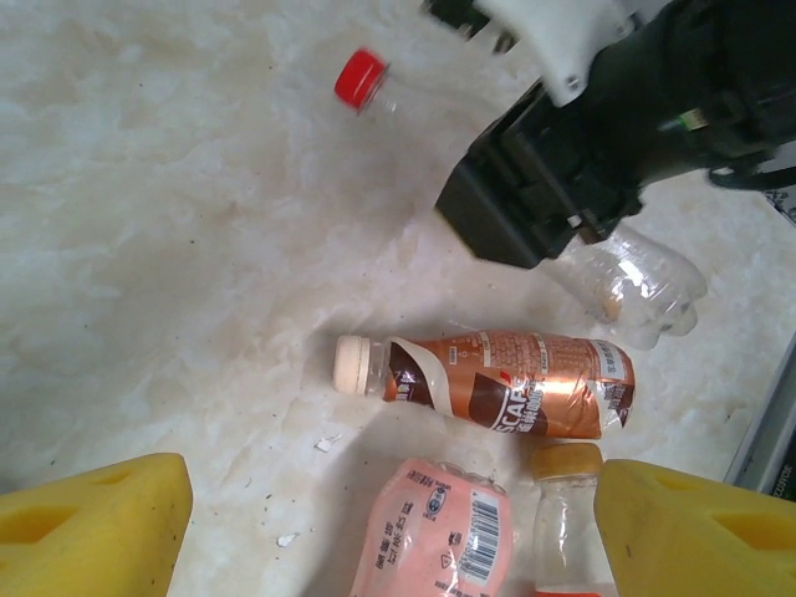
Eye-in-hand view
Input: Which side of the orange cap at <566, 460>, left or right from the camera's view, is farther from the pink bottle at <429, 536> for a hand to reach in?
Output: right
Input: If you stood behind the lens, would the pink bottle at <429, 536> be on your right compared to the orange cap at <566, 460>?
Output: no
